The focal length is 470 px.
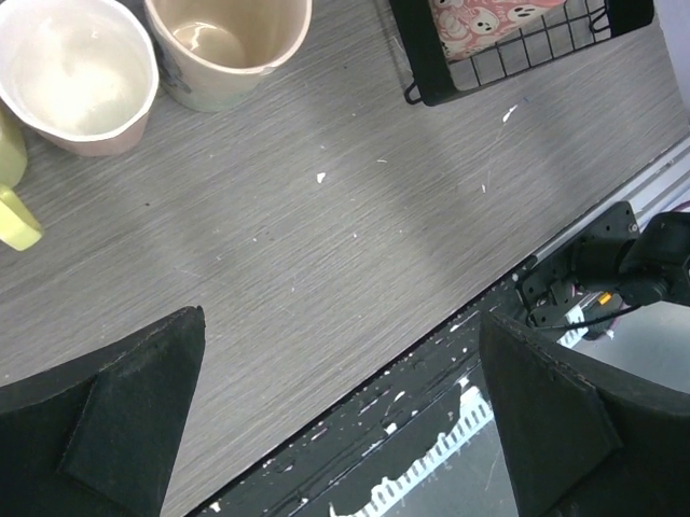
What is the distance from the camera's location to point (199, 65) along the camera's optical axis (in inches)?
10.06

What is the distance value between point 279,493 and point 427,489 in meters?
0.163

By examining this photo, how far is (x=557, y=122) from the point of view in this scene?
536 millimetres

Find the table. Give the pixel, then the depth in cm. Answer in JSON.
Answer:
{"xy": [322, 238], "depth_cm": 43.0}

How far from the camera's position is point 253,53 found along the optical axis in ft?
1.212

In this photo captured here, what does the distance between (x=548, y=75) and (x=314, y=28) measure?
0.281 m

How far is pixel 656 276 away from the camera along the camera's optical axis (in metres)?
0.432

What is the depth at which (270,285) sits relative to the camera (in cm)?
41.4

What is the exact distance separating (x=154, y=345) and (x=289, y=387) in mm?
329

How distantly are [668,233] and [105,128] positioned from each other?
50.1 cm

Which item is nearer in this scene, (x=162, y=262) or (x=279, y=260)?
(x=162, y=262)

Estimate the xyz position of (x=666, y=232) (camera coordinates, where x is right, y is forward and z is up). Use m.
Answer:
(0.307, 0.439, 0.025)

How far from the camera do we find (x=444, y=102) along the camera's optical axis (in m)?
0.433

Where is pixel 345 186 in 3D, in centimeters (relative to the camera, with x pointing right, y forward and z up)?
(0.0, 43.6, 6.7)

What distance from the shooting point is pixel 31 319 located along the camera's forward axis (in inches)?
13.53

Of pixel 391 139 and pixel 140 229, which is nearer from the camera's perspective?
pixel 140 229

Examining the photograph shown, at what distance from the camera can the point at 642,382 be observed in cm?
8.5

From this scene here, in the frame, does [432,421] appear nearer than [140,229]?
No
